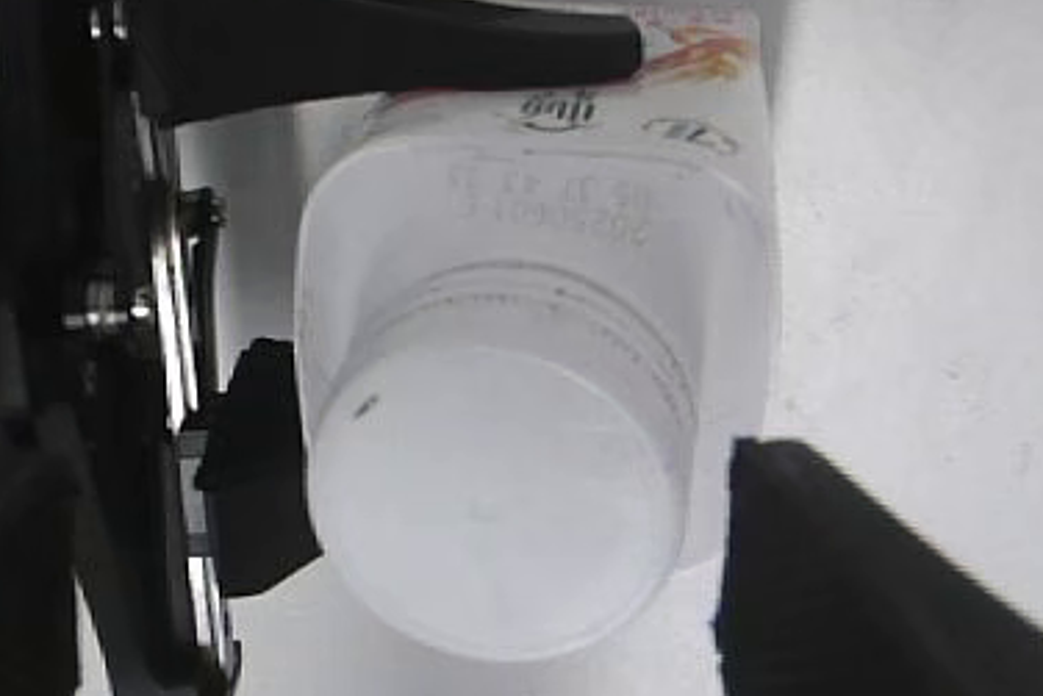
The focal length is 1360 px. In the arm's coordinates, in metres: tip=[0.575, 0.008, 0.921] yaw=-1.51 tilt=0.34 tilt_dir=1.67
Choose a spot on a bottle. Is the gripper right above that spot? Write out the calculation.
Bottle: at (533, 270)
Spot straight below the gripper: (443, 469)
Error right in the image ≈ 0.004 m
Error up in the image ≈ 0.014 m
Image right, in the arm's axes = (cos(yaw), sin(yaw)) = (cos(-1.51), sin(-1.51)) = (0.061, -0.998)
Image up, in the arm's axes = (-sin(yaw), cos(yaw)) = (0.998, 0.061)
Move = error right × image right + error up × image up = 0.004 × (0.061, -0.998) + 0.014 × (0.998, 0.061) = (0.014, -0.003) m
Goal = tip + move = (0.575, 0.008) + (0.014, -0.003) = (0.589, 0.005) m
Length of the move = √(0.014² + (-0.003)²) = 0.014 m
Lined up (within 0.02 m)? 0.014 < 0.02, so yes
